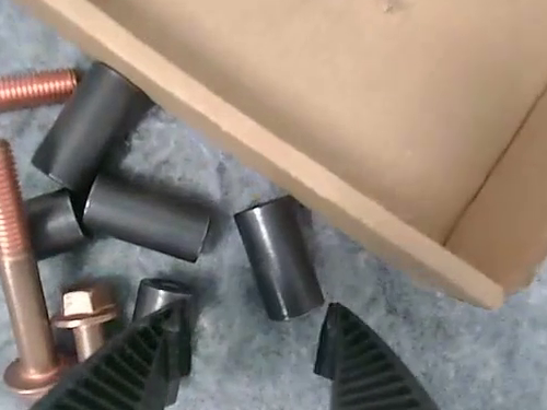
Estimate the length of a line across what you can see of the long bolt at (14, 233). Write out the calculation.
Physical size ≈ 7.0 cm
Edge pixels: (1, 139), (36, 390)
Size in pixels = √((36 − 1)² + (390 − 139)²) = 253 px
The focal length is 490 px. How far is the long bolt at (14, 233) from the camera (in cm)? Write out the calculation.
Depth = focal length × physical size / size in pixels = 490 × 7.0 / 253 = 13.6 cm
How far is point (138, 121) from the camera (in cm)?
15.6
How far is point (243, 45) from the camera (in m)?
0.161
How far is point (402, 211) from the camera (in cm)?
16.6
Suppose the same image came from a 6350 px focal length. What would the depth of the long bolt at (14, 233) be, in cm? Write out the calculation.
Depth = focal length × physical size / size in pixels = 6350 × 7.0 / 253 = 175.7 cm
